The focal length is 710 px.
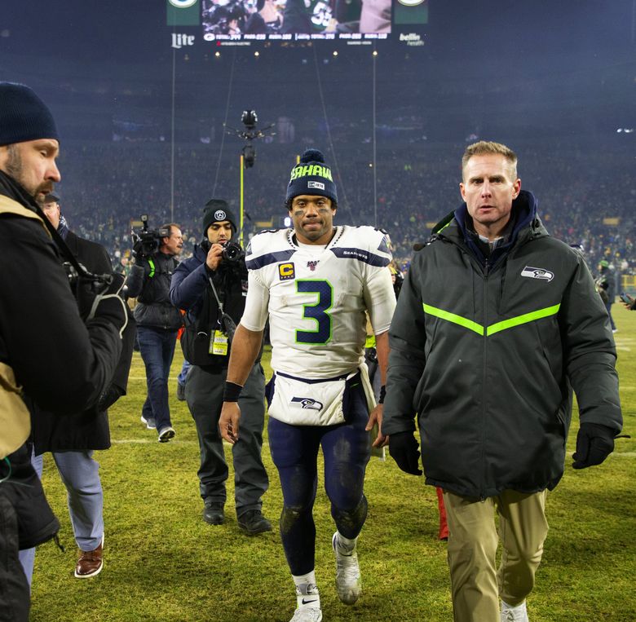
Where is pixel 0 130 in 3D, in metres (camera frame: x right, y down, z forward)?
(-0.79, -0.45, 1.77)

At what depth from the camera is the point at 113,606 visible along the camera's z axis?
338cm

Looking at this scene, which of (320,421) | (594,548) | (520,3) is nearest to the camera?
(320,421)

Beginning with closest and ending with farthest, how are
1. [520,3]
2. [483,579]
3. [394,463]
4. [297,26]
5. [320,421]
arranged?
1. [483,579]
2. [320,421]
3. [394,463]
4. [297,26]
5. [520,3]

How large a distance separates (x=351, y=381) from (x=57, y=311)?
1949 millimetres

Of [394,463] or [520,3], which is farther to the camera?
[520,3]

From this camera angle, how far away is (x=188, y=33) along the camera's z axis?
1969 inches

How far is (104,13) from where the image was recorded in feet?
171

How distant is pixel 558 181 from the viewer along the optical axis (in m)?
48.8

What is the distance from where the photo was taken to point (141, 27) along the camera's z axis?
5344 centimetres

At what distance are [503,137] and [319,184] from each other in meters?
53.4

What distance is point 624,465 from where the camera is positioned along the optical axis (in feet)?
18.9

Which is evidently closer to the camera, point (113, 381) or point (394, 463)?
point (113, 381)

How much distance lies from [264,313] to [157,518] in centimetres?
188

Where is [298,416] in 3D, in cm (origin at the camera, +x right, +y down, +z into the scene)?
(-9, 49, 325)

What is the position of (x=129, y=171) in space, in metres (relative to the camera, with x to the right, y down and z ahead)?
(-12.79, -9.44, 47.88)

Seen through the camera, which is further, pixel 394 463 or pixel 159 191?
pixel 159 191

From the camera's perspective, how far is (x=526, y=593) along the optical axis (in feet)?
9.52

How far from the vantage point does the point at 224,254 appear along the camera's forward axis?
15.2ft

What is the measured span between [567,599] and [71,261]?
288 cm

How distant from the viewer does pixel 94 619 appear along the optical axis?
3.24m

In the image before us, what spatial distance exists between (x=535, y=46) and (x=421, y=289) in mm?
59248

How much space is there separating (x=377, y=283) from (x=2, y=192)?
1.96 m
